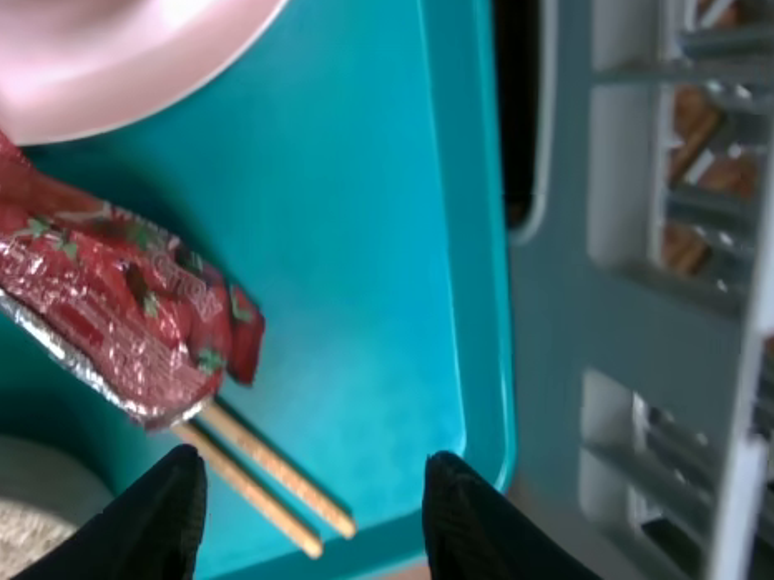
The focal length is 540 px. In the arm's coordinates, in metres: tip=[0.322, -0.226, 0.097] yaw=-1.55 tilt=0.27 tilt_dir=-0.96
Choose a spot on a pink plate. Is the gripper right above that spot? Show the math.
Pink plate: pixel (80, 55)
Spot straight below the gripper: (254, 299)
Error right in the picture: about -0.045 m
Error up in the picture: about 0.075 m
Picture right, in the arm's axes = (cos(yaw), sin(yaw)) = (cos(-1.55), sin(-1.55)) = (0.021, -1.000)
Picture up, in the arm's axes = (-sin(yaw), cos(yaw)) = (1.000, 0.021)
Move = error right * picture right + error up * picture up = -0.045 * (0.021, -1.000) + 0.075 * (1.000, 0.021) = (0.074, 0.047) m
Target = tip + move = (0.322, -0.226) + (0.074, 0.047) = (0.396, -0.179) m
Distance to move = sqrt(0.074^2 + 0.047^2) = 0.088 m
Lined up (within 0.02 m)? 0.088 >= 0.02, so no
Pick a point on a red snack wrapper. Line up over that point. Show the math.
Red snack wrapper: pixel (133, 311)
Spot straight below the gripper: (254, 299)
Error right in the picture: about -0.036 m
Error up in the picture: about 0.008 m (measured parallel to the ground, though from here the point appears below the landing spot)
Picture right, in the arm's axes = (cos(yaw), sin(yaw)) = (cos(-1.55), sin(-1.55)) = (0.021, -1.000)
Picture up, in the arm's axes = (-sin(yaw), cos(yaw)) = (1.000, 0.021)
Move = error right * picture right + error up * picture up = -0.036 * (0.021, -1.000) + 0.008 * (1.000, 0.021) = (0.007, 0.036) m
Target = tip + move = (0.322, -0.226) + (0.007, 0.036) = (0.329, -0.190) m
Distance to move = sqrt(0.007^2 + 0.036^2) = 0.037 m
Already lined up (within 0.02 m)? 0.037 >= 0.02, so no
